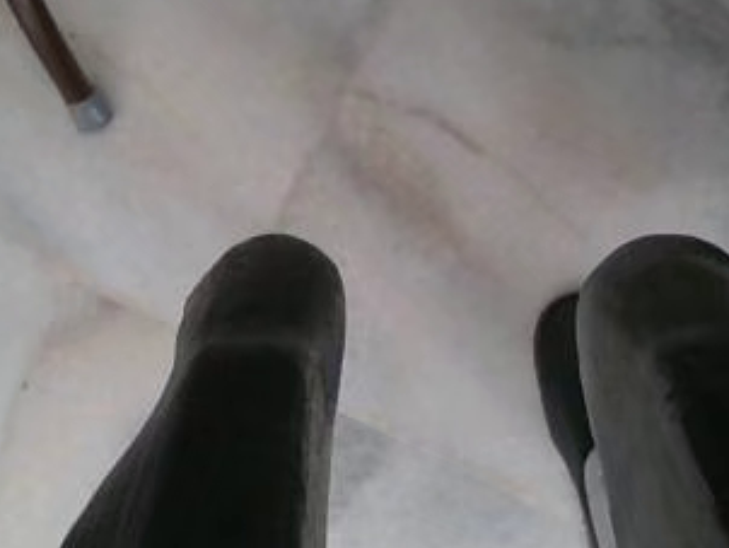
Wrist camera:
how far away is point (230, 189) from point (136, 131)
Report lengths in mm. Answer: ~75 millimeters
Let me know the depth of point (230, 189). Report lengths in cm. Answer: ~64.1 centimeters
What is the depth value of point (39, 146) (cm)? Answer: ~65.9 centimeters
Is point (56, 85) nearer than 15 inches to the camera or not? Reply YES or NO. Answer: NO
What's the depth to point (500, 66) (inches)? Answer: ~24.1 inches
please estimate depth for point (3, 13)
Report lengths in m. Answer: ~0.657 meters
